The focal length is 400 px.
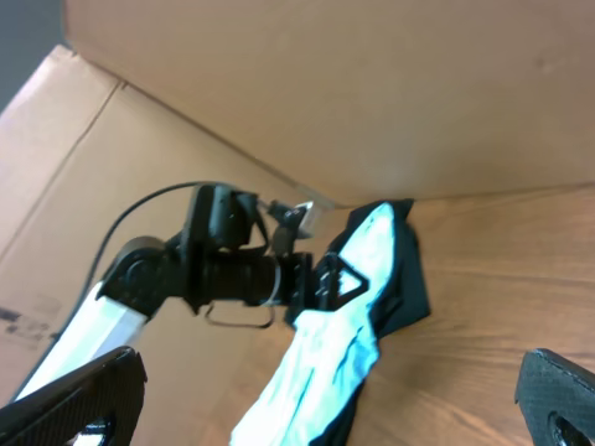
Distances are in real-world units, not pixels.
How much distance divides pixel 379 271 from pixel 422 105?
0.359m

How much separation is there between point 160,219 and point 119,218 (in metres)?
0.097

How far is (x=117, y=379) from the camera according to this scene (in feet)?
0.287

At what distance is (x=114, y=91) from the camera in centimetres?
105.7

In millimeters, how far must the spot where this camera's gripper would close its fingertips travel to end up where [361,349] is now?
686

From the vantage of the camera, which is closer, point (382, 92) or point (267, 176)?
point (382, 92)

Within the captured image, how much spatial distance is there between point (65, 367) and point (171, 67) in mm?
657

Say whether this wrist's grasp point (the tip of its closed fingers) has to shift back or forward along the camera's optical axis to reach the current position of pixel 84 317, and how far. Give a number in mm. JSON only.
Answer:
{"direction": "forward", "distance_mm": 309}

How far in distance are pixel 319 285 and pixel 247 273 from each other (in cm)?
8.5

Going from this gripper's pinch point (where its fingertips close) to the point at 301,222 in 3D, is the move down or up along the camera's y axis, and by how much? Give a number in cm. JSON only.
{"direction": "up", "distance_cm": 3.5}

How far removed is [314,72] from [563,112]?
14.35 inches

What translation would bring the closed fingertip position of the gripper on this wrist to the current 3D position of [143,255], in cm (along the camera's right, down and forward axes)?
(-15.4, -0.3, 30.3)

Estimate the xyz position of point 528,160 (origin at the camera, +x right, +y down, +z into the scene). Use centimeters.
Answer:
(35.3, -9.6, 58.3)

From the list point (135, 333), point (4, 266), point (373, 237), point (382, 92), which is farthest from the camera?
point (4, 266)

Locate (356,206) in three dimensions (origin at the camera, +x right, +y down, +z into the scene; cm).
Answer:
(16.5, -4.6, 110.6)

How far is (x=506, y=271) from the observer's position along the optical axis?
1.967 ft

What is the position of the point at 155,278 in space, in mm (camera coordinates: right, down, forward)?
(-136, 53, 402)

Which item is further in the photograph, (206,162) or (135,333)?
(206,162)

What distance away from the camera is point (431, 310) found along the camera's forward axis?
67.8cm

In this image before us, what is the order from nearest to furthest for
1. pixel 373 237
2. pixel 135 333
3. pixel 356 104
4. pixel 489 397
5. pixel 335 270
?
1. pixel 135 333
2. pixel 335 270
3. pixel 489 397
4. pixel 356 104
5. pixel 373 237

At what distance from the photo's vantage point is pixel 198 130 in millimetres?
1125

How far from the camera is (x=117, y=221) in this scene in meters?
1.050

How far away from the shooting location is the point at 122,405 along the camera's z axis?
8.9 centimetres

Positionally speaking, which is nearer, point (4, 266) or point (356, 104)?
point (356, 104)

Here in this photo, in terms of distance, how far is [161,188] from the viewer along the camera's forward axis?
3.597ft

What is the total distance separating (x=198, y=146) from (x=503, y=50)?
850 mm

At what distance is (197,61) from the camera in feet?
2.596
